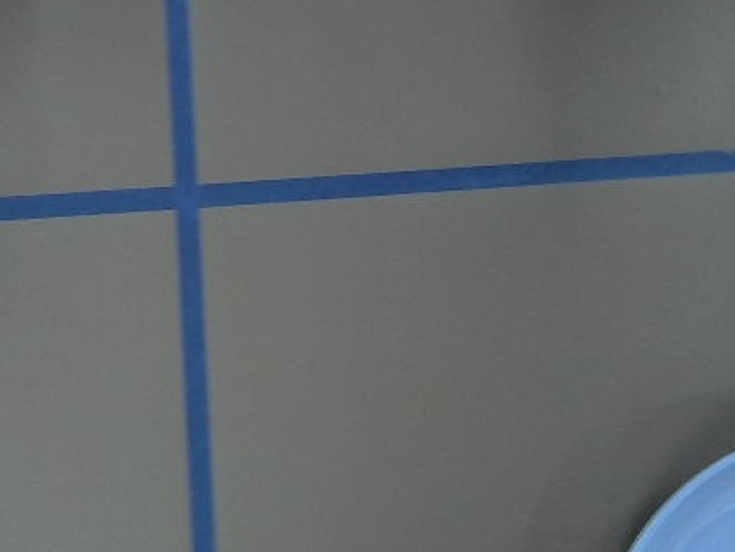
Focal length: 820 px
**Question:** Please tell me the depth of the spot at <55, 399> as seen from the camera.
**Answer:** 33.9 centimeters.

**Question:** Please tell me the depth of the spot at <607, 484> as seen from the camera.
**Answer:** 35.8 centimeters.

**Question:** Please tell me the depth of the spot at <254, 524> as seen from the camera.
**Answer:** 34.5 centimeters.

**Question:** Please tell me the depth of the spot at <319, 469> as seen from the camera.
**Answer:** 34.8 centimeters.

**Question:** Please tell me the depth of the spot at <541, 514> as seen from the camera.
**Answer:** 35.5 centimeters.

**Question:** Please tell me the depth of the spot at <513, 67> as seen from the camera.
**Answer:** 35.7 centimeters.

